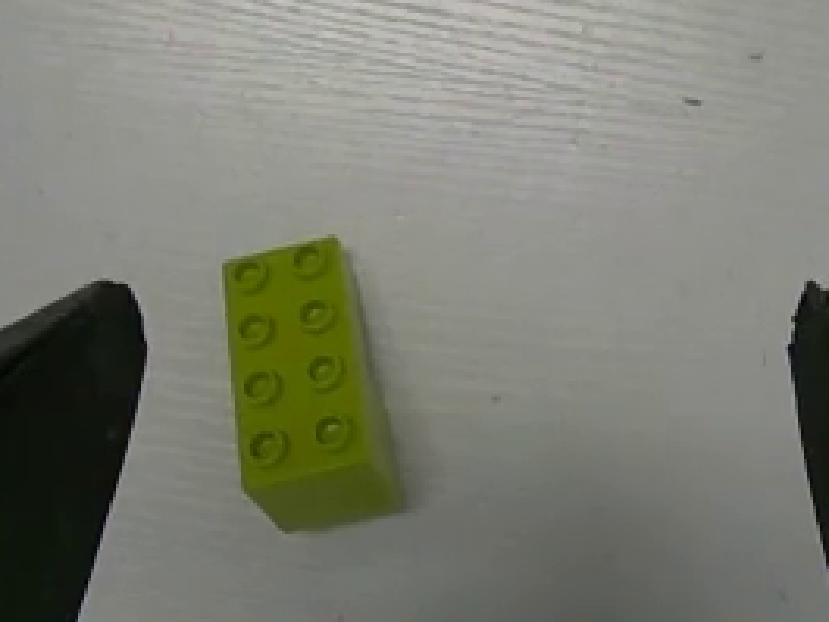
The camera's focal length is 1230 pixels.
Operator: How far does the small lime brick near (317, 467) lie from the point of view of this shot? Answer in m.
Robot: 0.291 m
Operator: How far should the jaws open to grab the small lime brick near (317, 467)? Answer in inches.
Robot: 1.3 in
